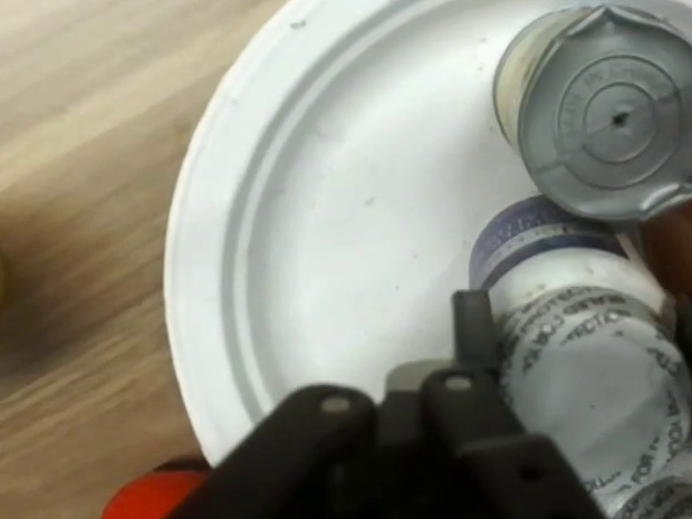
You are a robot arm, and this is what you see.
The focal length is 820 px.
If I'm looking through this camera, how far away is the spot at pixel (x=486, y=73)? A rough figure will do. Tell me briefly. I'd say 23 cm.
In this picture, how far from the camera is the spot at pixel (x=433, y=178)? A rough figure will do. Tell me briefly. It's about 24 cm away.
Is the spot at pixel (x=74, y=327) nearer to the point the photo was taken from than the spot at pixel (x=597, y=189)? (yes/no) No
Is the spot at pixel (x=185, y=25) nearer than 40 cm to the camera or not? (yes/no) Yes
